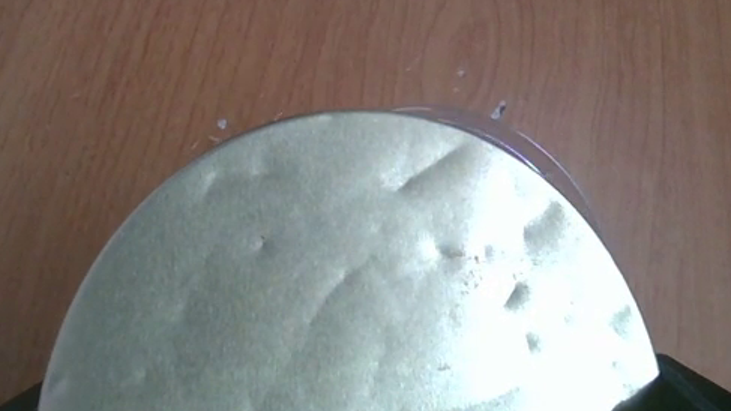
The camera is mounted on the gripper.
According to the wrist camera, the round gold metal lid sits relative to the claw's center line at 0.021 m up.
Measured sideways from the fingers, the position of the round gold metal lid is 0.003 m left.
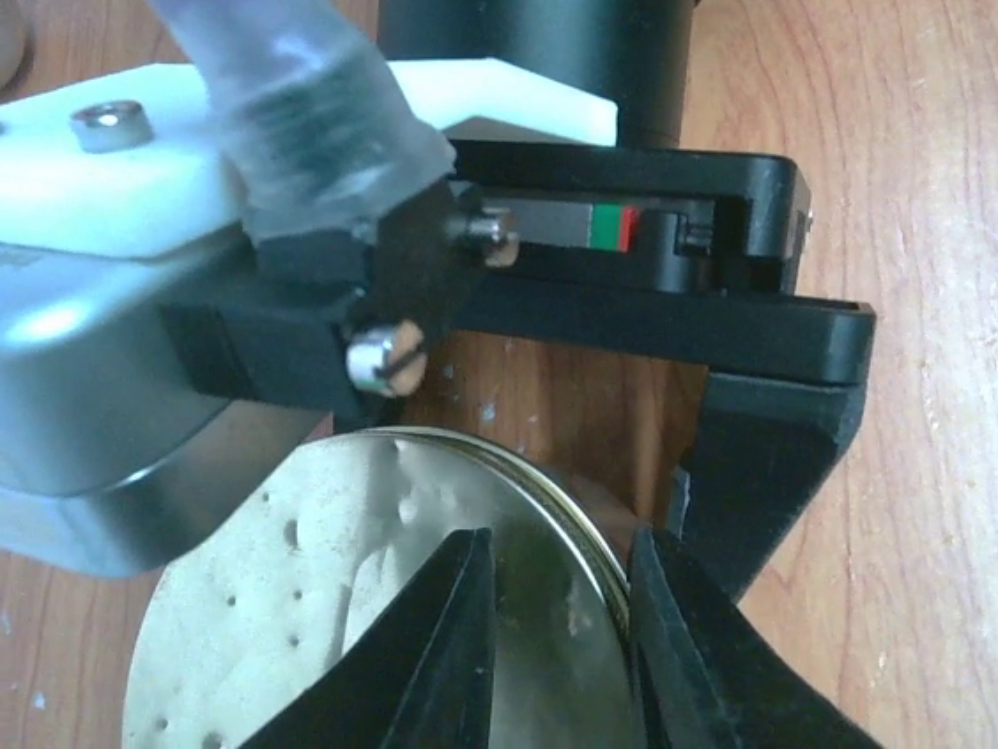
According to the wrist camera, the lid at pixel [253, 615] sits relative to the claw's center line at 0.014 m down.
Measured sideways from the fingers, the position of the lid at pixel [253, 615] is 0.048 m left.
